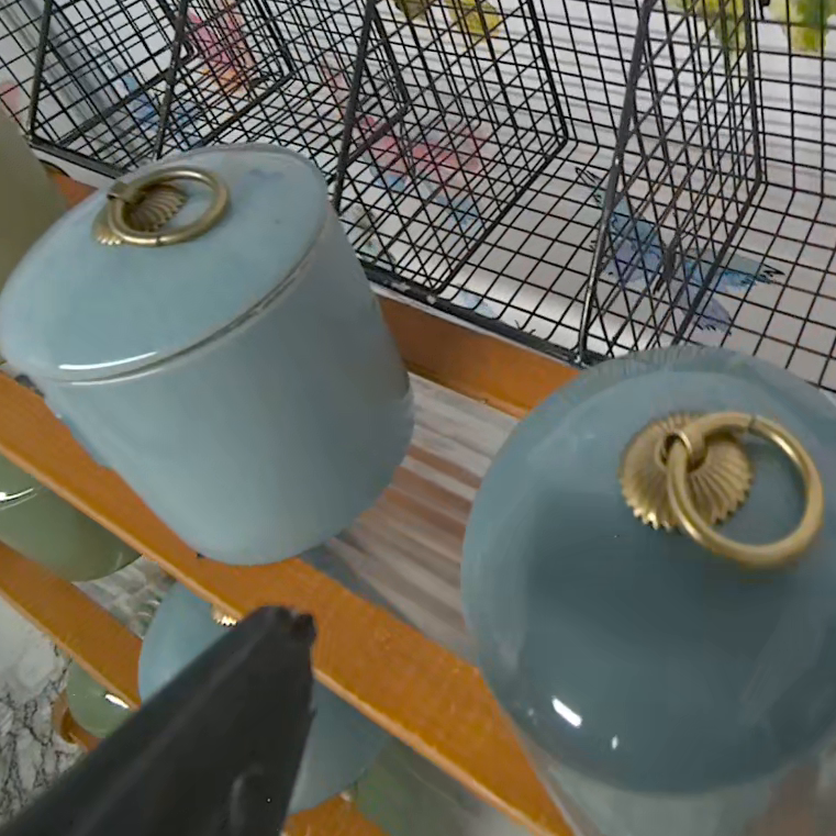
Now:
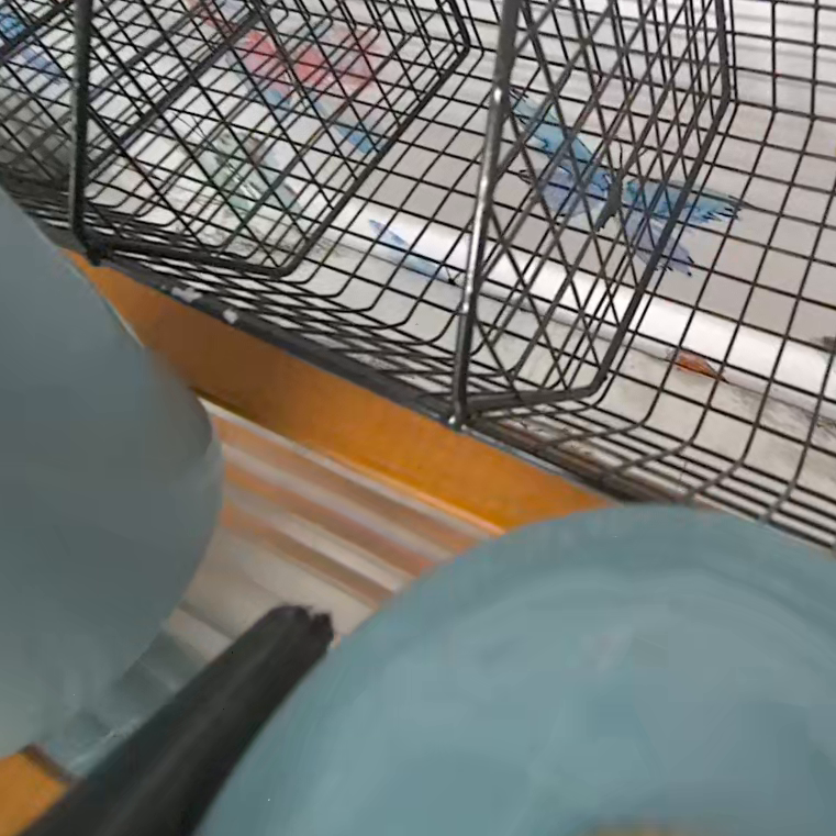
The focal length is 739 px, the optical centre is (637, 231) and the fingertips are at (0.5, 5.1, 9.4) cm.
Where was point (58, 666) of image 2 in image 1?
[321, 503]
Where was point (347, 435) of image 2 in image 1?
[495, 383]
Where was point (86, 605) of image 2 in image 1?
[338, 469]
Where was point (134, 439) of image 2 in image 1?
[379, 369]
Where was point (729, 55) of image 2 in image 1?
[761, 149]
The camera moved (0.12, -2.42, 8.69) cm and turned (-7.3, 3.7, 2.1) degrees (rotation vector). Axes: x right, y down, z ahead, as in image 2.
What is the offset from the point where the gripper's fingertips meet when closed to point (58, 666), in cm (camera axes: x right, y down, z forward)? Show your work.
In image 1: (321, 503)
Lens distortion: small
With the camera's turn undone = (321, 503) rotated by (7.3, -3.7, -2.1) degrees = (285, 419)
Disparity in y = 419 - 666 = -247 px
Pixels from centre = 419 - 231 = 188 px
Depth = (focal length × move down - pixels from centre × move ahead) / disparity = (739 × (-2.42) - 188 × 8.69) / (-247) = (-1788.38 - 1633.72) / (-247) = -3422.1 / (-247) = 13.9 cm
Right of the camera ≈ -11.0 cm
Down from the camera ≈ 7.7 cm
From the fingertips = (right, down, depth) - fingertips = (-11.0, 7.7, 13.9) - (0.5, 5.1, 9.4) = (-11.5, 2.6, 4.5) cm
Would closing now pinch that exact spot? no
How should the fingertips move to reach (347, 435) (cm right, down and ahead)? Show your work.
In image 1: (495, 383)
Lens distortion: small
With the camera's turn undone = (495, 383) rotated by (7.3, -3.7, -2.1) degrees = (452, 294)
Disparity in y = 294 - 435 = -141 px
Pixels from centre = 294 - 231 = 63 px
Depth = (focal length × move down - pixels from centre × move ahead) / disparity = (739 × (-2.42) - 63 × 8.69) / (-141) = (-1788.38 - 547.47) / (-141) = -2335.85 / (-141) = 16.6 cm
Right of the camera ≈ -6.5 cm
Down from the camera ≈ 4.3 cm
From the fingertips = (right, down, depth) - fingertips = (-6.5, 4.3, 16.6) - (0.5, 5.1, 9.4) = (-7.0, -0.8, 7.2) cm
Would closing now pinch that exact spot? no
